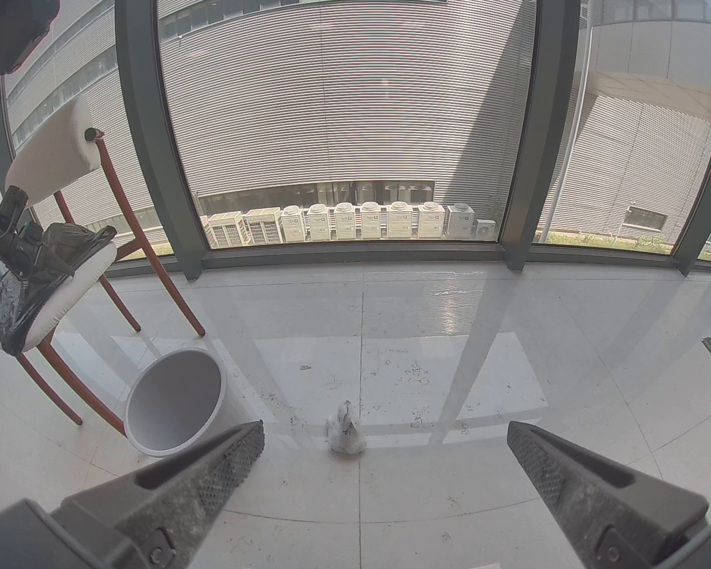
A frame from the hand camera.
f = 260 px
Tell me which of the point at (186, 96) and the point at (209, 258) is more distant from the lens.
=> the point at (209, 258)
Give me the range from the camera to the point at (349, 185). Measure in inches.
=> approximately 40.8 inches
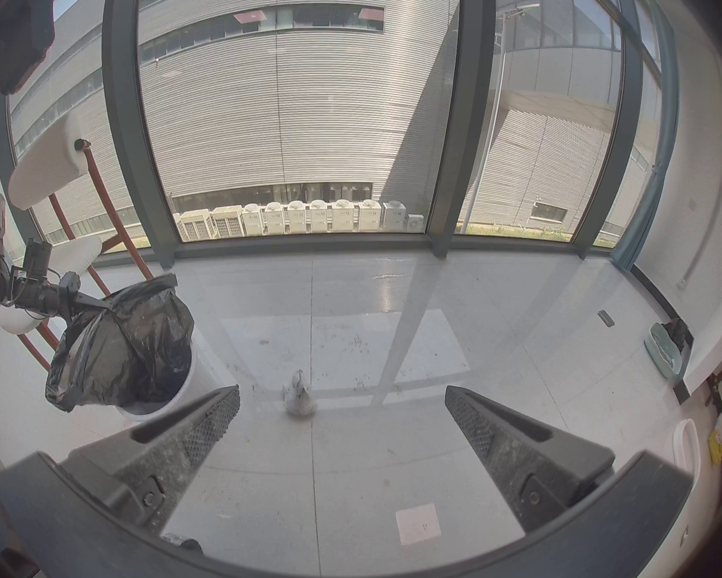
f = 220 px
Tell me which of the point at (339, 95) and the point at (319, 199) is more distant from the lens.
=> the point at (319, 199)
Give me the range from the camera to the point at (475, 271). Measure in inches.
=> approximately 42.9 inches
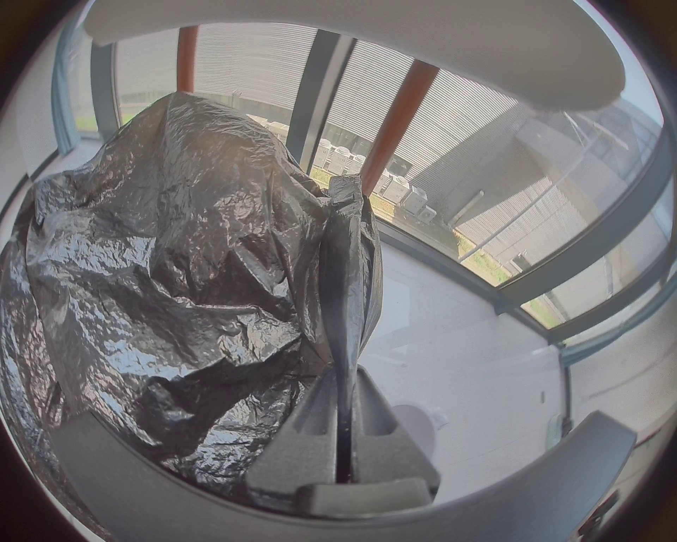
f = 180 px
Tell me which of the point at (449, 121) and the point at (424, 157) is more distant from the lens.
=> the point at (424, 157)
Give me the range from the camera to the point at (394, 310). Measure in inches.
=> approximately 29.8 inches
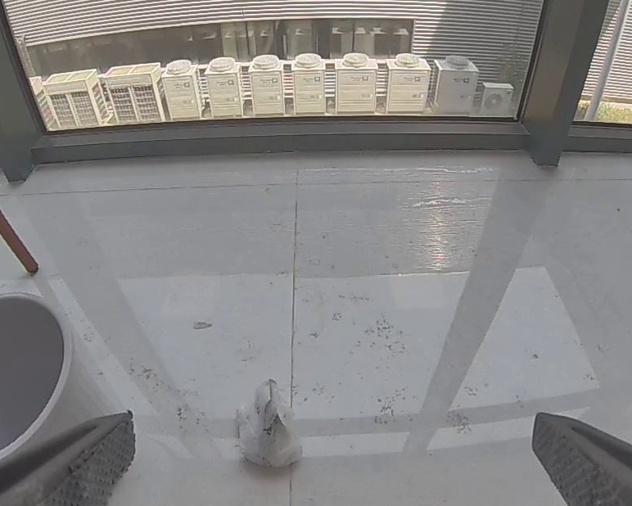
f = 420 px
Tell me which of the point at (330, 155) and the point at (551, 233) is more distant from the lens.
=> the point at (330, 155)
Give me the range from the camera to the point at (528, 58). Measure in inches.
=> approximately 39.4 inches
